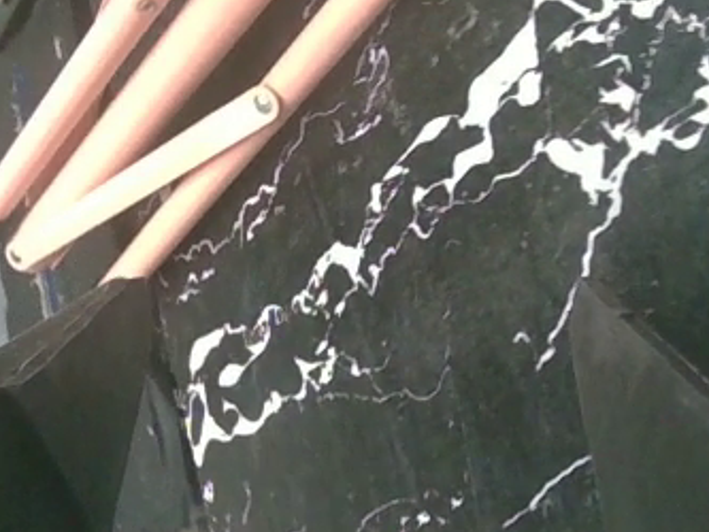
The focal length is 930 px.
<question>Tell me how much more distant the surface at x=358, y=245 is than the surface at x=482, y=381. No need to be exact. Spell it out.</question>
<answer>Thirty-six millimetres</answer>
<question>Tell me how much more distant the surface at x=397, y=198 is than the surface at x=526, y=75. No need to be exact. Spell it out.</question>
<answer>Thirty-six millimetres</answer>
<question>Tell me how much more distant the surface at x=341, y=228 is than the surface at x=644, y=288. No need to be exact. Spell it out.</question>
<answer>Seventy-eight millimetres</answer>
